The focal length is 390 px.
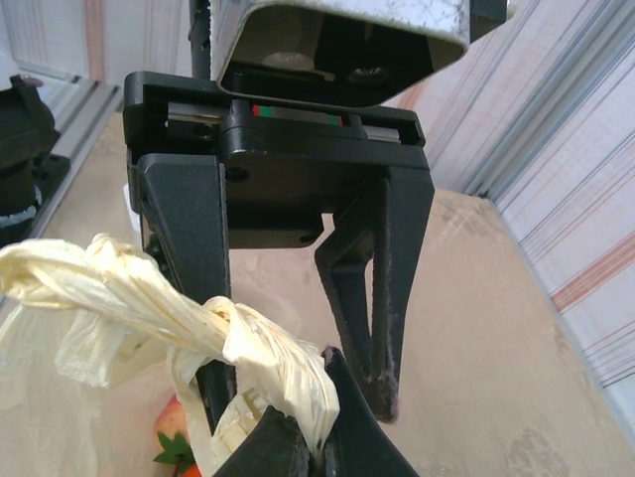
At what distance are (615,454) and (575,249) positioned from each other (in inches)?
11.96

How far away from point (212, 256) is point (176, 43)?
0.624 meters

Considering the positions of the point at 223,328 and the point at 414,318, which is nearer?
the point at 223,328

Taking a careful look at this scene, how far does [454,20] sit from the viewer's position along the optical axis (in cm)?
7.8

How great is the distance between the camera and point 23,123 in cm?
34.2

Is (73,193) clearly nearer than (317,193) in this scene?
No

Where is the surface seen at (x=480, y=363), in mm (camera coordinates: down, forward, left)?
(160, 490, -209)

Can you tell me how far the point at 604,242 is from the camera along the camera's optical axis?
1.953 feet

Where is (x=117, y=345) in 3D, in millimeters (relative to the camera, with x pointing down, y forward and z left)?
(32, 114, 58)

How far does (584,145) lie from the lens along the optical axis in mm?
657

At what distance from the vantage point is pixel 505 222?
2.598 feet

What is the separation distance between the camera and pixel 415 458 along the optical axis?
0.378 meters

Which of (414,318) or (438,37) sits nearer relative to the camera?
(438,37)

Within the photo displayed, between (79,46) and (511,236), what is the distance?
817 millimetres

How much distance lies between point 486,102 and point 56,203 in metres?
0.706

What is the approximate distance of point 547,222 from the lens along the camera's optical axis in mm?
700

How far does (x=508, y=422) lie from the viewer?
1.447 ft

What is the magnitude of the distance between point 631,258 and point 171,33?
76.1cm

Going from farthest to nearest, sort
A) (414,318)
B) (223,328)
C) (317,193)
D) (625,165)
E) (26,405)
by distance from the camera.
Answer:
1. (625,165)
2. (414,318)
3. (26,405)
4. (317,193)
5. (223,328)

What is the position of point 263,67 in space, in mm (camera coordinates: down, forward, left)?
(-43, 98, 13)

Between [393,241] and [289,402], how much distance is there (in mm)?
70

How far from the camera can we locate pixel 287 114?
4.88 inches

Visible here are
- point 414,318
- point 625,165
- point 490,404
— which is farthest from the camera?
point 625,165
